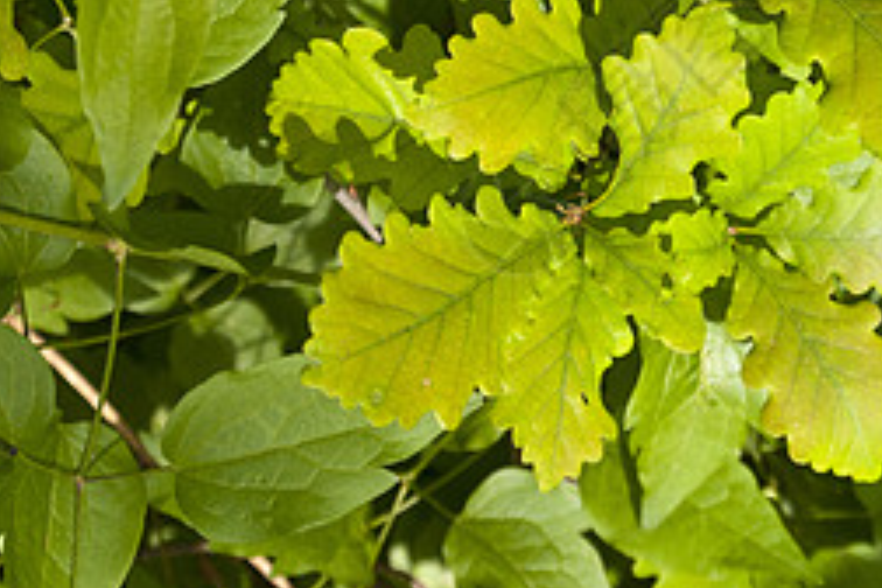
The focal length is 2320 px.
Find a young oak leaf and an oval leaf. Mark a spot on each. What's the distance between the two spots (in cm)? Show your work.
Young oak leaf: pixel (432, 309), depth ≈ 53.3 cm
Oval leaf: pixel (138, 40), depth ≈ 48.7 cm
Gap in the image plane ≈ 8.4 cm
Depth gap = 53.3 − 48.7 = 4.6 cm
Total distance = √(gap in the image plane² + depth gap²) = √(8.4² + 4.6²) = 9.6 cm
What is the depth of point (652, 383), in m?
0.600
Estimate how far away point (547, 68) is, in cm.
54.5
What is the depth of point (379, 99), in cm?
57.4
